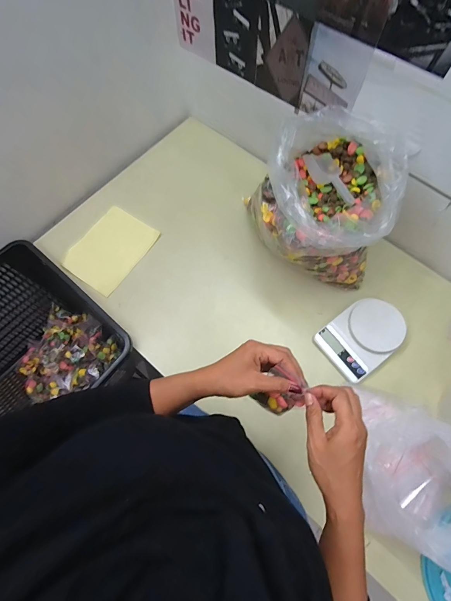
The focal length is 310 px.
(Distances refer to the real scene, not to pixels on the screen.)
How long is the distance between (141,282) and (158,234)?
13.7cm

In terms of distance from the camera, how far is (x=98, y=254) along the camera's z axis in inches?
30.48

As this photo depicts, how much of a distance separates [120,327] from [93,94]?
0.553 meters

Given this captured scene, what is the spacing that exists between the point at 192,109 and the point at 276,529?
1.027 metres

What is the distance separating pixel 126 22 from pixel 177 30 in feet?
0.396

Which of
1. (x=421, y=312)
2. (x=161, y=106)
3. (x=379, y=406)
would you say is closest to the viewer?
(x=379, y=406)

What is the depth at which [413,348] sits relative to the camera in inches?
26.32

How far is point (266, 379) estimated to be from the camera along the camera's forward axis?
385 mm

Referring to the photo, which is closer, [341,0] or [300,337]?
[341,0]

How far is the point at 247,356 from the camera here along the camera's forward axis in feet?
1.281

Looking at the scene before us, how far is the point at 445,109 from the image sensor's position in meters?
0.492

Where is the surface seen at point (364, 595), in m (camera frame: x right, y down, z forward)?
(0.146, 0.311, 0.322)

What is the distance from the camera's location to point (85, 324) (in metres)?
0.895

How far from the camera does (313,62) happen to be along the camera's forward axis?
0.570m

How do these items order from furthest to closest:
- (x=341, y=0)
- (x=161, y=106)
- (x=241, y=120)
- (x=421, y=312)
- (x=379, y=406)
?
(x=241, y=120)
(x=161, y=106)
(x=421, y=312)
(x=379, y=406)
(x=341, y=0)

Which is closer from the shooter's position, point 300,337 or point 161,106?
point 300,337

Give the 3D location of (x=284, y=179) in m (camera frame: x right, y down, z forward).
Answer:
(0.104, -0.213, 0.537)

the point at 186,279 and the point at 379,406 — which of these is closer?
the point at 379,406

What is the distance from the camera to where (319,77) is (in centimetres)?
58.3

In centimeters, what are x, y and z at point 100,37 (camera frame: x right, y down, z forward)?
(-26.6, -56.0, 65.0)

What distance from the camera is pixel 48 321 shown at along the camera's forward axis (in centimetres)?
95.4

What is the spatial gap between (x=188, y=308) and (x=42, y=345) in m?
0.490

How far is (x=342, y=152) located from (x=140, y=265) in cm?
52.3
